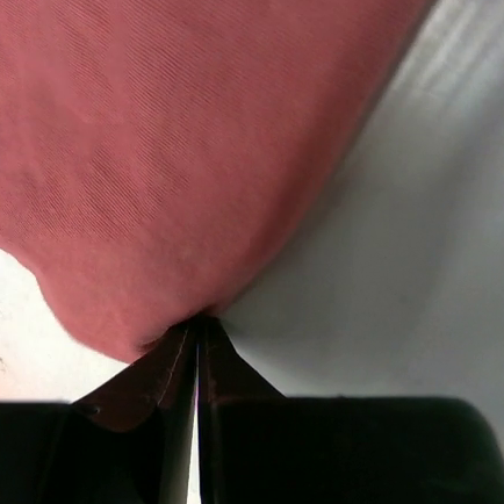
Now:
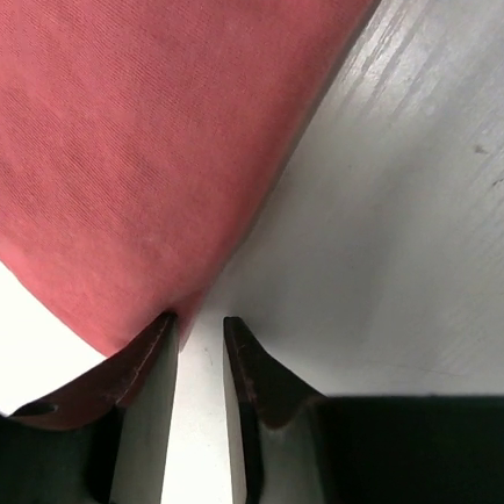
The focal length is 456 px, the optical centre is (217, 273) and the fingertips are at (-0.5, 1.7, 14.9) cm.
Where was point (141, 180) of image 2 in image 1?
[171, 190]
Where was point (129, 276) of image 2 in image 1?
[162, 292]
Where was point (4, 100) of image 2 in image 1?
[30, 107]
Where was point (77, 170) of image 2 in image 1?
[102, 180]
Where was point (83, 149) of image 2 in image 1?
[108, 156]
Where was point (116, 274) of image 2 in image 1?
[147, 291]
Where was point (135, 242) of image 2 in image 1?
[167, 257]
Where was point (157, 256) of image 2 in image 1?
[193, 270]
